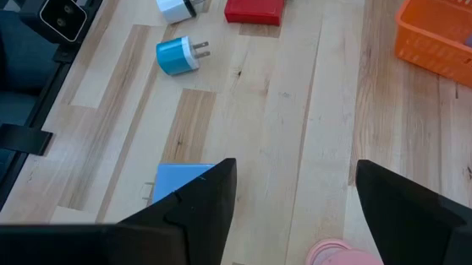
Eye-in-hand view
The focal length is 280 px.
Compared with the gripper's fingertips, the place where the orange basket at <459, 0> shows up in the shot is higher.
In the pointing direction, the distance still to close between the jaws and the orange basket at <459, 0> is 0.220 m.
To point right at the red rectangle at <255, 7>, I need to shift 0.028 m left and 0.071 m up.
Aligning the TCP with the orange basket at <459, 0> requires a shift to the right.
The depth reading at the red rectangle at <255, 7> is 0.299 m.
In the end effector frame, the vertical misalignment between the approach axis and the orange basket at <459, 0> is 0.078 m up.
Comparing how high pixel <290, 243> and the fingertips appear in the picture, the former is lower.
